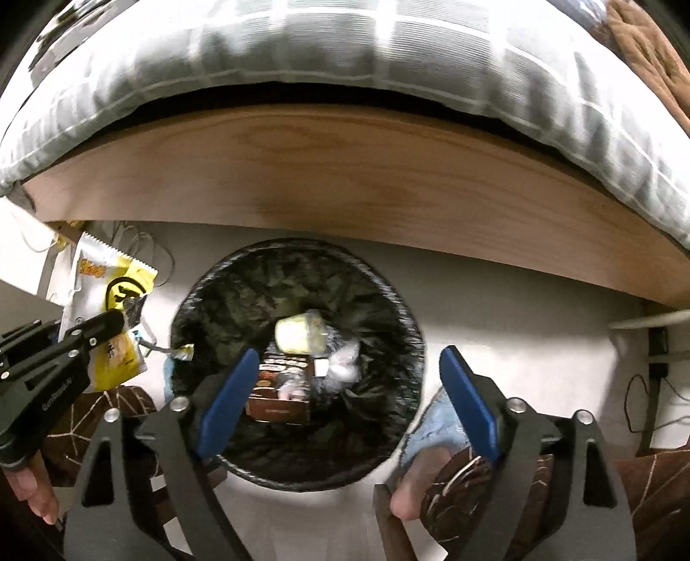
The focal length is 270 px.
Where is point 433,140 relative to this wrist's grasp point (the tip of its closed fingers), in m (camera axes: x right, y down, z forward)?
(0.051, -0.126, 0.017)

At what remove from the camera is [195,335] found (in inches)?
10.74

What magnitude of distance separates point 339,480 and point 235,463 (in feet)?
0.37

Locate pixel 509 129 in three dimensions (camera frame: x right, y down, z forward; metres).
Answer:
(0.104, -0.100, 0.131)

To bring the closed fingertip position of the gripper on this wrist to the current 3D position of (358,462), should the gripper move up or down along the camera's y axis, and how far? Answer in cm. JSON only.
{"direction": "down", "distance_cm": 14.8}

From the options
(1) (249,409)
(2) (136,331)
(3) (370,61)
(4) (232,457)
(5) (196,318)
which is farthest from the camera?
(1) (249,409)

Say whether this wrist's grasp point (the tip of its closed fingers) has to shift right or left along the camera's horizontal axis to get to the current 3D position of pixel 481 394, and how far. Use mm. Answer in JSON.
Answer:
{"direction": "right", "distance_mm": 43}

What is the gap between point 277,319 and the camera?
17.91 inches

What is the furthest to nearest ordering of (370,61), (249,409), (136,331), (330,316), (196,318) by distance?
(330,316), (249,409), (196,318), (136,331), (370,61)

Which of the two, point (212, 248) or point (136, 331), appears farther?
point (212, 248)

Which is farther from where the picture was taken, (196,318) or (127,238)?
(127,238)

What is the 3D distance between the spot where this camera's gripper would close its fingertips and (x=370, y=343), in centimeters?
22.7

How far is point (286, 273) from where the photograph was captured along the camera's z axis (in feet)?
1.10

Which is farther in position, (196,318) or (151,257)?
(151,257)

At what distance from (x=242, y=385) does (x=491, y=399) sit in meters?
0.09

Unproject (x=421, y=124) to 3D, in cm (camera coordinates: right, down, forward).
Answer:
(4.2, -9.5, 13.7)

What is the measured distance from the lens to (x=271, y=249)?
11.33 inches

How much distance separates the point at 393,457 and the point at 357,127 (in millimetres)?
538

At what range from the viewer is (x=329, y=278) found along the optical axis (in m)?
0.33

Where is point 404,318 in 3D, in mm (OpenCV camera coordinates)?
(53, 37, 265)

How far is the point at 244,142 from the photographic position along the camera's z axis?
16.6 cm

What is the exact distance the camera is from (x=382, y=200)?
8.62 inches

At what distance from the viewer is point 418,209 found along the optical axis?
22.3 cm

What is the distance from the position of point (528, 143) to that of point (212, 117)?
217 millimetres

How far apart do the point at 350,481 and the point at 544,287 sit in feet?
1.98

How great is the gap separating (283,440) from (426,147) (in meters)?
0.36

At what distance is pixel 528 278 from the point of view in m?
0.54
